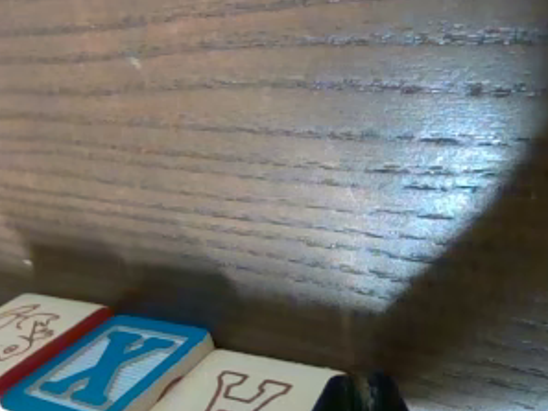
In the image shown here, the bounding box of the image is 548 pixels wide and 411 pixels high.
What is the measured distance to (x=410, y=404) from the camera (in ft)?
0.32

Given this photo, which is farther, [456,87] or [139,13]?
[139,13]

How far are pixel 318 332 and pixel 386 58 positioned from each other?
50 mm

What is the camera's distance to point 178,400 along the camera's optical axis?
0.10 metres

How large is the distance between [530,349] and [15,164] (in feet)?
0.36

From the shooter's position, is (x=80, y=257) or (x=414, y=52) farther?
(x=80, y=257)

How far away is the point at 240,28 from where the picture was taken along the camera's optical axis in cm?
8.5

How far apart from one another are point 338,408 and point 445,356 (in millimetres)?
20

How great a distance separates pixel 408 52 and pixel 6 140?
95mm

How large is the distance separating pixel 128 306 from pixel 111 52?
56 millimetres

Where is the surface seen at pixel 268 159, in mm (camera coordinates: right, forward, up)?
(-1, 93, 7)

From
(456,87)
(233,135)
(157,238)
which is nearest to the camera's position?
(456,87)

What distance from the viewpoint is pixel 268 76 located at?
0.09 metres

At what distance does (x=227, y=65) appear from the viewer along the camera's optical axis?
9.0 centimetres

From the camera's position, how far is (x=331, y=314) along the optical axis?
0.324 feet

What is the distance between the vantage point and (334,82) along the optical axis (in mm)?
80

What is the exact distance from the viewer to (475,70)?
0.07 metres

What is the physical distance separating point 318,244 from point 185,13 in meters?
0.04

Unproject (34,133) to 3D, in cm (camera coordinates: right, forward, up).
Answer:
(-4.7, 12.6, 1.4)

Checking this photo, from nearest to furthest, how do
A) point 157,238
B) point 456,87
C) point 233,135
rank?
point 456,87 → point 233,135 → point 157,238

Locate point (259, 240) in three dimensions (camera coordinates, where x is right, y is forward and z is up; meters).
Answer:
(-0.002, 0.101, -0.006)

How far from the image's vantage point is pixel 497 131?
6.9 cm

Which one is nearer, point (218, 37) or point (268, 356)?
point (218, 37)
